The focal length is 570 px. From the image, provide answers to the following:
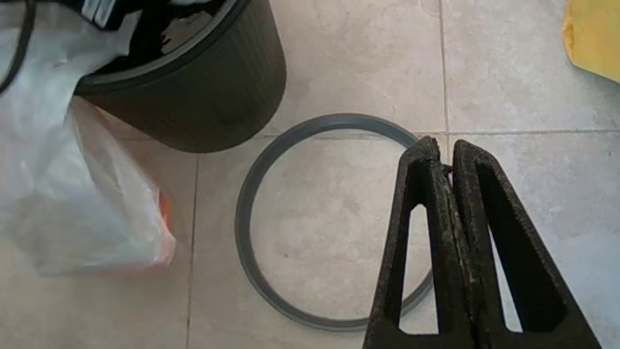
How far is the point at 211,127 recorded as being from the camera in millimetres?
607

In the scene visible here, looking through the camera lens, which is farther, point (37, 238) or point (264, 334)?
point (264, 334)

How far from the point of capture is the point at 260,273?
67.0cm

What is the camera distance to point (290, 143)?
0.701 metres

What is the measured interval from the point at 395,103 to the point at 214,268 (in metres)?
0.293

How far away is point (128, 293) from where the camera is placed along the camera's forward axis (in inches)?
27.11

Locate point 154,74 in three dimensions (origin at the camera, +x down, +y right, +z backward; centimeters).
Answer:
(-7.5, -11.3, -45.0)

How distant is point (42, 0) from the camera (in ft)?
1.414

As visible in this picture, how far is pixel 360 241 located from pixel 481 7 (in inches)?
13.29

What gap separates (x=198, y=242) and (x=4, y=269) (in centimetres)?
22.5

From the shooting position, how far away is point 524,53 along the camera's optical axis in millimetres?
684

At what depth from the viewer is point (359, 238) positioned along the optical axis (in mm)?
665

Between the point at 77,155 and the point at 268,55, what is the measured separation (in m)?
0.213

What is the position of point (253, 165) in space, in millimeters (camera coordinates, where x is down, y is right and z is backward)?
(-11, -63, -699)

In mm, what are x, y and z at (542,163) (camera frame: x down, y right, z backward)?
(-14, 282, -651)

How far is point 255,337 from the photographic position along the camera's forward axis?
25.82 inches

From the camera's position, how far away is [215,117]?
1.917 feet

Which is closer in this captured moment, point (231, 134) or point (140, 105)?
point (140, 105)

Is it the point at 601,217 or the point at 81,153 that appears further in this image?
the point at 601,217

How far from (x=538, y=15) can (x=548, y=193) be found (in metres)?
0.233

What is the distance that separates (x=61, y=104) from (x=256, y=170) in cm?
28.1
